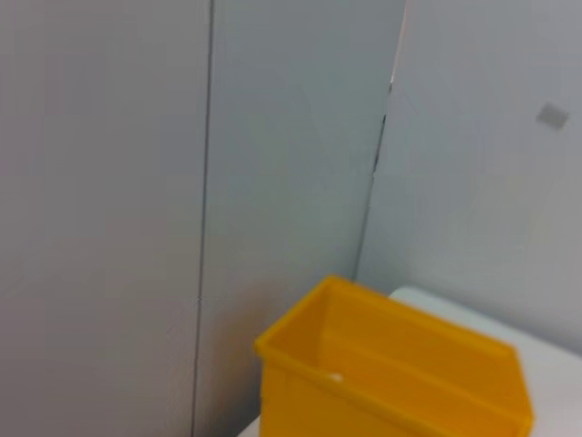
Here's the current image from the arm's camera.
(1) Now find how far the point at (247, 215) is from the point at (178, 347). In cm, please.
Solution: Roughly 12.5 centimeters.
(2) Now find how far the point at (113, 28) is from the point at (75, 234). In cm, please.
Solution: Roughly 11.6 centimeters.
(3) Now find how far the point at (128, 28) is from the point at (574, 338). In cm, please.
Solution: Roughly 67.0 centimeters.
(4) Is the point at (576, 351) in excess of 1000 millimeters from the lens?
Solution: no
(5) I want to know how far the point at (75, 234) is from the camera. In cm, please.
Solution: 33.1 centimeters or so.
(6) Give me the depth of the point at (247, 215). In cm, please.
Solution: I'd say 50.3 centimeters.
